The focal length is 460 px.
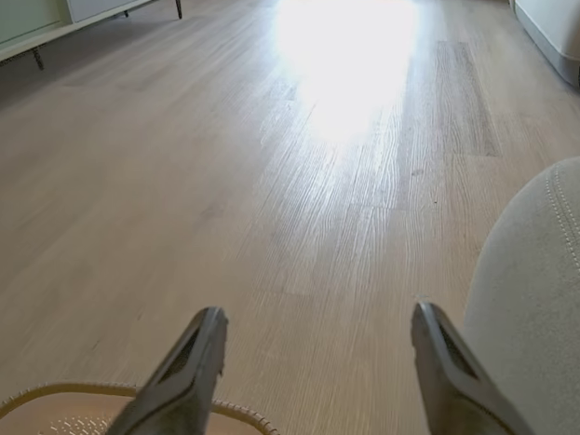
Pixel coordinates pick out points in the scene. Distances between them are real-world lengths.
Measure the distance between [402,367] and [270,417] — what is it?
7.74 inches

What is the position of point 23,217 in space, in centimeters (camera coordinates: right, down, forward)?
(-55.6, 0.2, 99.7)

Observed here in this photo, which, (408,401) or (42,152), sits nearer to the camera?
(408,401)

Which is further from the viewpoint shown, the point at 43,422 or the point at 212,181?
the point at 212,181

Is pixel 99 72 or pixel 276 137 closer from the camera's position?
pixel 276 137

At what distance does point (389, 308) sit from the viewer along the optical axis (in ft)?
2.397

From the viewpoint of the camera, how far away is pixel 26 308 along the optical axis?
30.15 inches

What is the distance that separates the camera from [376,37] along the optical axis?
7.019 feet

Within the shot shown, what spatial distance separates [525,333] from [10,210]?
1.044 meters

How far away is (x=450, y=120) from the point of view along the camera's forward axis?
1.348 meters

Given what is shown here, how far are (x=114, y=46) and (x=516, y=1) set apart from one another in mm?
1933

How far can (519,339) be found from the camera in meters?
0.340

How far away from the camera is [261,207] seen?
3.271 ft

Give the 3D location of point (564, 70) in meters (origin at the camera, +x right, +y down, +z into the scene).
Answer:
(0.910, -0.487, 1.512)

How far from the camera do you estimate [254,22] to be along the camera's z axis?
244.2 cm

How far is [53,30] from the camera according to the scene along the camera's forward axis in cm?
160.7

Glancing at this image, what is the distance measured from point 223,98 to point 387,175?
0.696 meters

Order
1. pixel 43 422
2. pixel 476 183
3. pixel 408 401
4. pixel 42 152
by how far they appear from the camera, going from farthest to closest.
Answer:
pixel 42 152
pixel 476 183
pixel 408 401
pixel 43 422

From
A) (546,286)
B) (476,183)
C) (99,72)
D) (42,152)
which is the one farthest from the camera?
(99,72)

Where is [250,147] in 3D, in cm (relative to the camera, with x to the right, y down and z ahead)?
(-10.0, -18.0, 123.7)

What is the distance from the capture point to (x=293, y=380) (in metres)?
0.623

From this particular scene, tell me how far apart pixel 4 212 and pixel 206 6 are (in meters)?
2.150

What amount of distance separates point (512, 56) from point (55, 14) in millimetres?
1704
